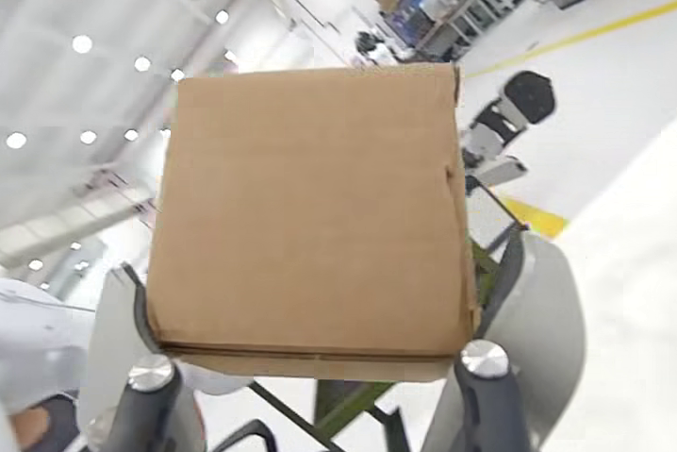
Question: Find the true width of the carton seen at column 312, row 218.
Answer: 7.8 cm or so.

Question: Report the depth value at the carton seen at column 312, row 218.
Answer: I'd say 11.1 cm.

